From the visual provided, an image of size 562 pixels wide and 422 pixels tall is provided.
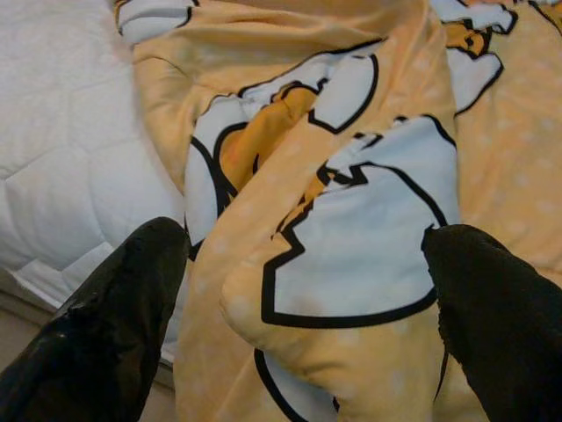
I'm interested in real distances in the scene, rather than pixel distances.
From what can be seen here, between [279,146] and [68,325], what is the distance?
219 millimetres

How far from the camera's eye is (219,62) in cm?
35.2

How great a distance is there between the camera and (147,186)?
30.4 centimetres

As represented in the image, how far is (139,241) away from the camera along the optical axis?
0.265ft

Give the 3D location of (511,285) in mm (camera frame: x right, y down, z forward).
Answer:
(46, 15, 69)

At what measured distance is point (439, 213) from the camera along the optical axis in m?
0.196

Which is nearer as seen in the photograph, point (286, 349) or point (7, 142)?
point (286, 349)

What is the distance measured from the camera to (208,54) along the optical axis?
35.1 cm

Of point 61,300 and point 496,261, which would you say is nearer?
point 496,261

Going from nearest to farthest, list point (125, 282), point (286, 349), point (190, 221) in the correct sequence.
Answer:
point (125, 282)
point (286, 349)
point (190, 221)

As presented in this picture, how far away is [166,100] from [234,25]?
4.16 inches

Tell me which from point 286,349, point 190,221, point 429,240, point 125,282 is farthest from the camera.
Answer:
point 190,221

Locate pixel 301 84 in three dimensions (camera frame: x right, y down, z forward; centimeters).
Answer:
(1.9, -10.9, 31.0)

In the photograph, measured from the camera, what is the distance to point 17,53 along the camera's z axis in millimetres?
485

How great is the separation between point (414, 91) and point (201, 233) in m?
0.197

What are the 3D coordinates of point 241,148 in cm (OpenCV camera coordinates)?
(-2.8, -4.5, 26.2)

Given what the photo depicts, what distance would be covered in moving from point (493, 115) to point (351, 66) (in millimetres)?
124

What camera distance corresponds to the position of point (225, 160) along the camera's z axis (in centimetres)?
25.6

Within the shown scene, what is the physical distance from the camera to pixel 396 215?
190mm

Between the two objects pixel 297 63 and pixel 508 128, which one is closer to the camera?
pixel 508 128

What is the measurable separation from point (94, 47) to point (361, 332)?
1.643 ft

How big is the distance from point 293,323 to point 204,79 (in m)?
0.270

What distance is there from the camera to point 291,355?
15.7 centimetres
